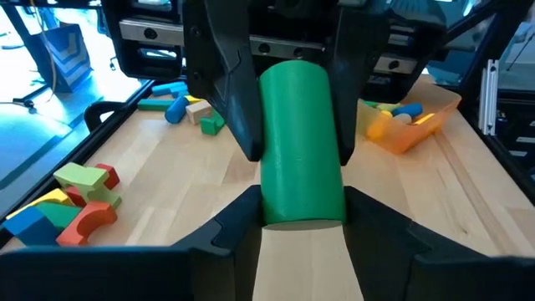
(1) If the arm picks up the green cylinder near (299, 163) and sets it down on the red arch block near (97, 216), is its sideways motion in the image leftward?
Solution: yes
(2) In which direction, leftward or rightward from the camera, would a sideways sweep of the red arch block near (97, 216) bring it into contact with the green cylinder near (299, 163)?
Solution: rightward
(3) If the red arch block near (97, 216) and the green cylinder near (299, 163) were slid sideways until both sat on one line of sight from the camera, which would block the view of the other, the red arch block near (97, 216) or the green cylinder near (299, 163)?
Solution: the green cylinder
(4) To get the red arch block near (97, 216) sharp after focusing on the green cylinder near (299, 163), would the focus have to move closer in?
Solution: no
